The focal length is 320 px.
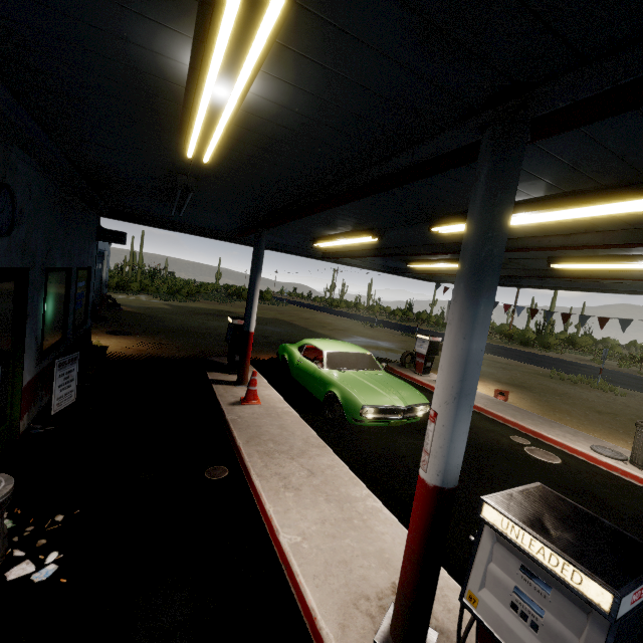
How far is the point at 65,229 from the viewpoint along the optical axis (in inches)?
242

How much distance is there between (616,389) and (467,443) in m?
11.3

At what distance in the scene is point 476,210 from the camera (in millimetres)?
2180

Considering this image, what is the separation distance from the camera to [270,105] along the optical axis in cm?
270

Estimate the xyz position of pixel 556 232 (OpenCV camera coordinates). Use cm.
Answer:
(375, -142, 514)

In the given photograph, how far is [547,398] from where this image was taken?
11.9 meters

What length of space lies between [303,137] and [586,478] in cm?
784

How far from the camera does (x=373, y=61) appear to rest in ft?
6.63

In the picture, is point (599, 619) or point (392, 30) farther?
point (392, 30)

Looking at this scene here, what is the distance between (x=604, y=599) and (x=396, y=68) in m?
3.02

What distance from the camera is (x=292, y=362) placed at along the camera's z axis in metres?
8.93

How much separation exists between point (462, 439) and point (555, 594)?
2.85 feet

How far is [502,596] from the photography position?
1854 millimetres

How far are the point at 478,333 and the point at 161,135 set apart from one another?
3.90 meters

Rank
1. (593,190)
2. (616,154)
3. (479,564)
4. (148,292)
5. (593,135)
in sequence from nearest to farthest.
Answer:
(479,564)
(593,135)
(616,154)
(593,190)
(148,292)

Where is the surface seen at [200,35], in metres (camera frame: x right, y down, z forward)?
(-0.76, -1.79, 2.02)

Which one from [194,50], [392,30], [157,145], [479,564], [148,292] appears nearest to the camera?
[392,30]

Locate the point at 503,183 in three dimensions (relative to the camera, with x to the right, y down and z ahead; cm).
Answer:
(119, -90, 210)

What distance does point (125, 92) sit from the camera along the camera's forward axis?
2844mm

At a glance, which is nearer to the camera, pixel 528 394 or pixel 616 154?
pixel 616 154

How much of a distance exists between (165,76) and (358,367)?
666 cm

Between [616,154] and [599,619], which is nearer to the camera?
[599,619]

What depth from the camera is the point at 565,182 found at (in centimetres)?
330
